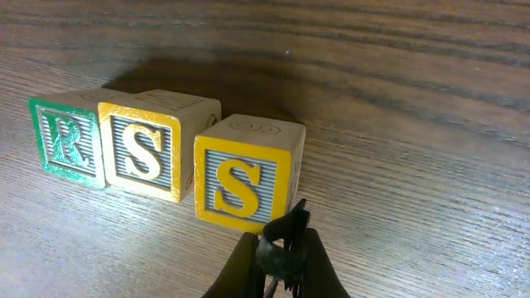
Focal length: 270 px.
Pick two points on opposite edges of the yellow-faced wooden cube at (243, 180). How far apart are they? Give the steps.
True size ≈ 4.0 cm
Endpoints: (236, 228), (253, 116)
Size in pixels = √((253 - 236)² + (228 - 116)²) = 113 px
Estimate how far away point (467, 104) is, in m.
0.087
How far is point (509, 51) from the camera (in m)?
0.079
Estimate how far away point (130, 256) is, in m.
0.157
